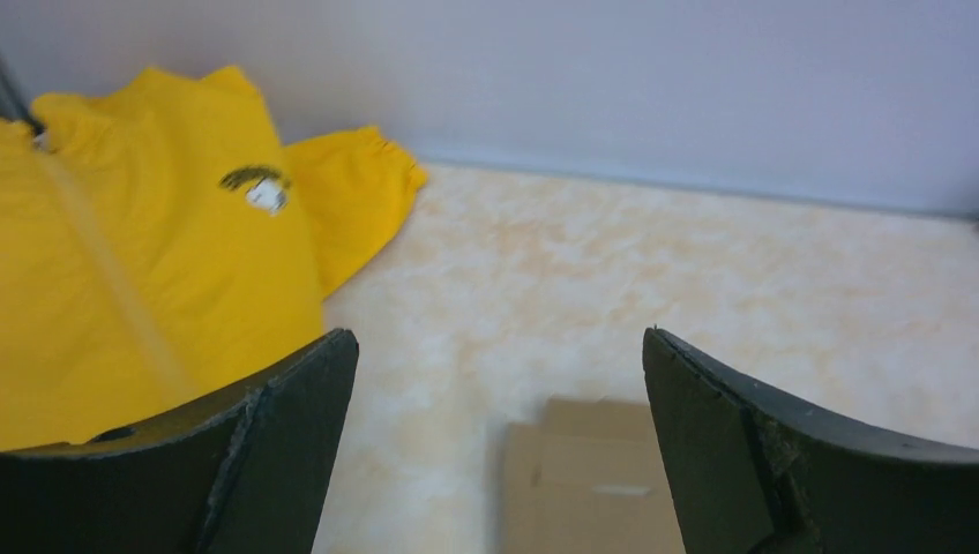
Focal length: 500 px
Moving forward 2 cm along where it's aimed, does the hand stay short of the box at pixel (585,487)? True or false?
True.
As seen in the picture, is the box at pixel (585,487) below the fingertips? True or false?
True.
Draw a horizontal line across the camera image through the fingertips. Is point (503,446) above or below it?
Below.
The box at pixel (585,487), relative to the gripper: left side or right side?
Right.
